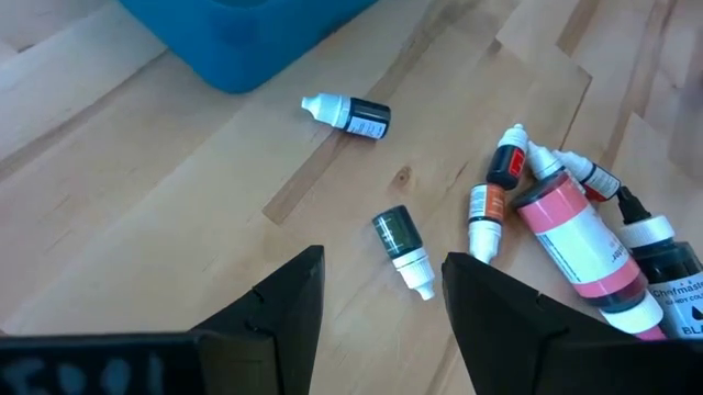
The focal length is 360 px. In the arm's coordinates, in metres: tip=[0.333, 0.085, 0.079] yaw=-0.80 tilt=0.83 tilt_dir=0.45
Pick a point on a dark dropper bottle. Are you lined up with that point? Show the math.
Dark dropper bottle: pixel (400, 244)
Where the gripper would land, going straight down: (327, 299)
Gap right in the image ~ 0.032 m
Gap up in the image ~ 0.026 m
Image right, in the arm's axes = (cos(yaw), sin(yaw)) = (cos(-0.80), sin(-0.80)) = (0.697, -0.717)
Image up, in the arm's axes = (-sin(yaw), cos(yaw)) = (0.717, 0.697)
Move = gap right * image right + gap up * image up = 0.032 * (0.697, -0.717) + 0.026 * (0.717, 0.697) = (0.041, -0.005) m
New position = tip + move = (0.333, 0.085) + (0.041, -0.005) = (0.374, 0.080) m
Length of the move = sqrt(0.041**2 + (-0.005)**2) = 0.041 m
Lined up (within 0.02 m)? 0.041 >= 0.02, so no
